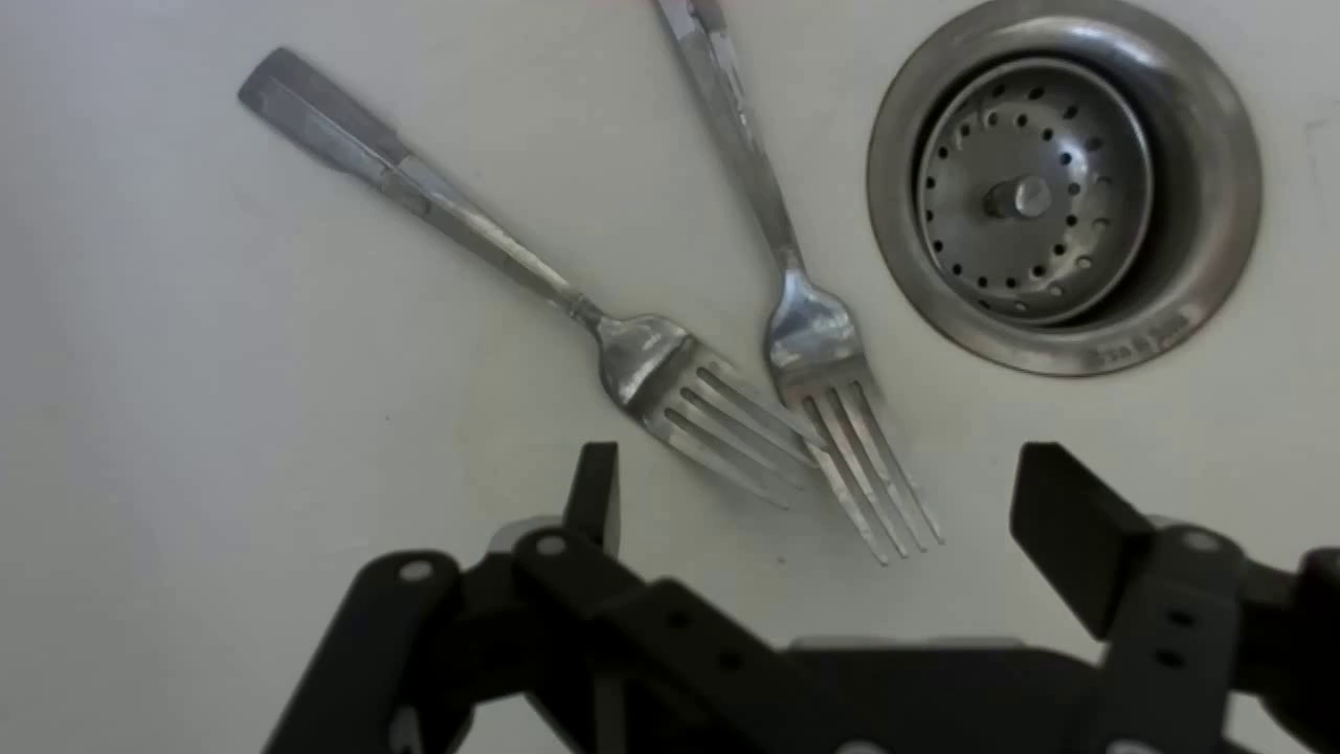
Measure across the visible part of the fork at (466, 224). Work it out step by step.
Actual size ≈ 18.9 cm
Edges: (259, 65), (804, 486)
Size in pixels = sqrt((804 - 259)^2 + (486 - 65)^2) = 689 px
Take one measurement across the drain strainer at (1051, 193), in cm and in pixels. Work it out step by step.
Actual size ≈ 7.1 cm
Edges: (922, 159), (1148, 219)
Size in pixels = sqrt((1148 - 922)^2 + (219 - 159)^2) = 234 px
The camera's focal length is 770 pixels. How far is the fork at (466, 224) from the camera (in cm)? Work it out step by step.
Depth = focal length * actual size / size in pixels = 770 * 18.9 / 689 = 21.1 cm
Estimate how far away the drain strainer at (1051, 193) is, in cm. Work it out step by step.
Depth = focal length * actual size / size in pixels = 770 * 7.1 / 234 = 23.4 cm
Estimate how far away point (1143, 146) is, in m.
0.23
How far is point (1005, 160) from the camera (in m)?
0.23
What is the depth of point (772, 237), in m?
0.21
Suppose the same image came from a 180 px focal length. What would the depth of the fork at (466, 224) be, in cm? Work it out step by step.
Depth = focal length * actual size / size in pixels = 180 * 18.9 / 689 = 4.9 cm
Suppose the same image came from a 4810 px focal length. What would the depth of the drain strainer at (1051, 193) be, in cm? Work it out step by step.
Depth = focal length * actual size / size in pixels = 4810 * 7.1 / 234 = 145.9 cm
